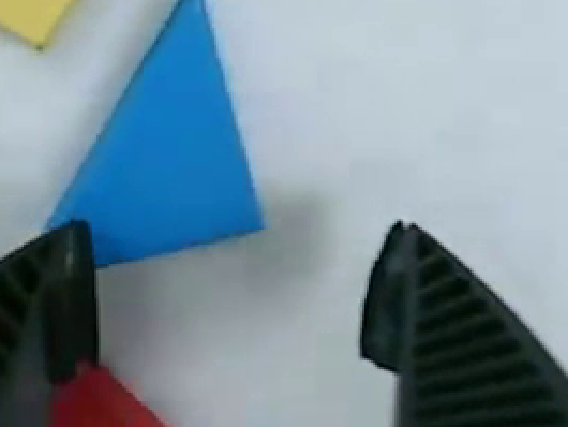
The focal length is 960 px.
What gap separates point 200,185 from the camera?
129mm

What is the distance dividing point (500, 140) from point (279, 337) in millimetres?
43

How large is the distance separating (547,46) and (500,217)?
25 millimetres

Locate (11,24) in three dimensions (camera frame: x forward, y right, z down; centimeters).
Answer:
(11.8, -3.4, -2.4)

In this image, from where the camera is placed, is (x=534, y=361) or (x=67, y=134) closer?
(x=534, y=361)

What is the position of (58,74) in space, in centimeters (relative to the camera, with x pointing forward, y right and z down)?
(12.7, -3.0, -1.9)

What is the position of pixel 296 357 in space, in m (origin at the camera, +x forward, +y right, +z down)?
(0.149, 0.002, 0.021)

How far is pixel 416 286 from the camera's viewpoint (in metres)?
0.117

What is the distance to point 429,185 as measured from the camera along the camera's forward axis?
5.39 inches

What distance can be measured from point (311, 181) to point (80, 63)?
0.036 m

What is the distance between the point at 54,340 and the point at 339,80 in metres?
0.050

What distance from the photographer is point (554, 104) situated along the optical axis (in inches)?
5.20

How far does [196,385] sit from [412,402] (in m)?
0.058

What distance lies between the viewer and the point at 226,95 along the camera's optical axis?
12.4 cm

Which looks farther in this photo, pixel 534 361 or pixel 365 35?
pixel 365 35

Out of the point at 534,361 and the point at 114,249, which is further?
the point at 114,249

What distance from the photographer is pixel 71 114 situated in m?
0.129

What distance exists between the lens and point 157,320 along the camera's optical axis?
0.145m

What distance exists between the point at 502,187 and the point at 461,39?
2.2cm

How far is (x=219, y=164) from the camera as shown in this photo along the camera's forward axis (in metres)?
0.127

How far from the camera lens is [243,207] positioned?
5.13 inches
